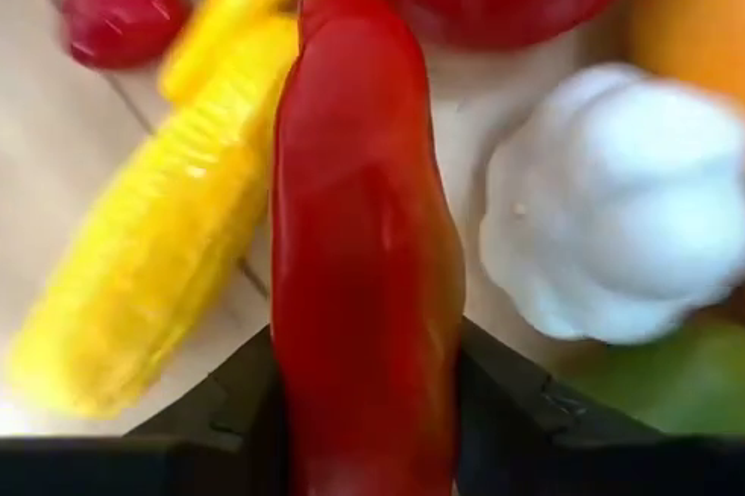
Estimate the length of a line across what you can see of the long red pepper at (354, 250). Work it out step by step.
Real size ≈ 3.1 cm
Edge pixels: (273, 250), (460, 250)
Apparent size = 460 - 273 = 187 px
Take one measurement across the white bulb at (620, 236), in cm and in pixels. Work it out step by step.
Real size ≈ 6.0 cm
Edge pixels: (620, 64), (620, 343)
Apparent size = 343 - 64 = 279 px
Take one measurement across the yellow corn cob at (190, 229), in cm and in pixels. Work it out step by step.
Real size ≈ 3.7 cm
Edge pixels: (117, 176), (235, 262)
Apparent size = √((235 - 117)² + (262 - 176)²) = 146 px
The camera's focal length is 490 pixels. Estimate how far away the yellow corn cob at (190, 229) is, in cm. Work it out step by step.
Distance = focal length × real size / apparent size = 490 × 3.7 / 146 = 12.4 cm
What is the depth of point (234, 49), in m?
0.125
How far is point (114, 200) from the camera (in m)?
0.123
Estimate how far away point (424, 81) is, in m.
0.080
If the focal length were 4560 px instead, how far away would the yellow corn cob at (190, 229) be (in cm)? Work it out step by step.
Distance = focal length × real size / apparent size = 4560 × 3.7 / 146 = 115.6 cm
